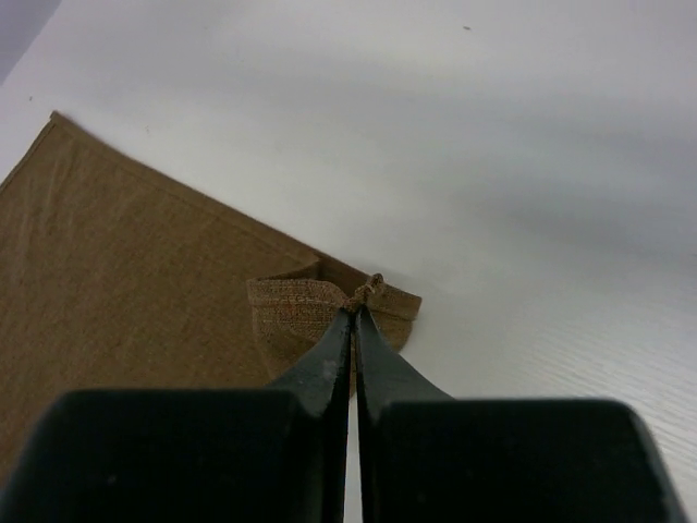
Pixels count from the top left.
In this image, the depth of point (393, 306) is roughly 7.7 in.
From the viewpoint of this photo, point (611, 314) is 6.9 in away.
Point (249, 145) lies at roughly 11.3 in from the camera.
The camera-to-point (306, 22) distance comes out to 12.3 in.
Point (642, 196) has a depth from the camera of 7.3 in.
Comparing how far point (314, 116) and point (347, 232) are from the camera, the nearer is point (347, 232).
